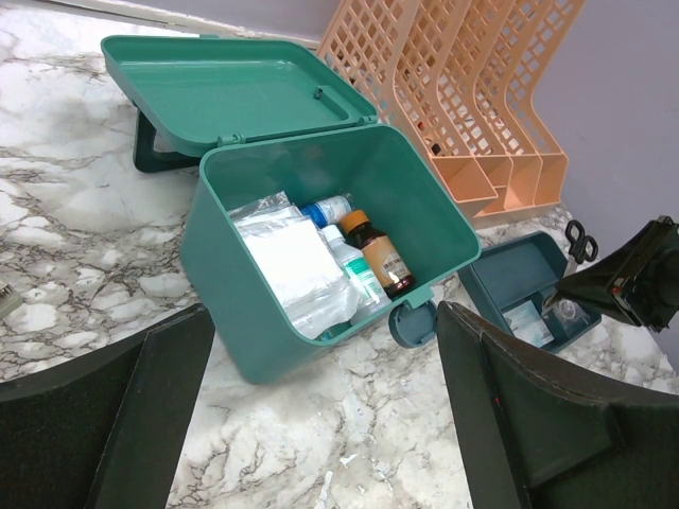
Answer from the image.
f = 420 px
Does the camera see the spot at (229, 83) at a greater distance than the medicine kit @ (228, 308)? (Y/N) Y
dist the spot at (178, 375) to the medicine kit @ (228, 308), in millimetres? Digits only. 200
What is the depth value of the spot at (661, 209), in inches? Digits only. 27.2
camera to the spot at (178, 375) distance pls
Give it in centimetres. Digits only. 11.8
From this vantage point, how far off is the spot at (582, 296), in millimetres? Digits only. 464
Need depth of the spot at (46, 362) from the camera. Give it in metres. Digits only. 0.287
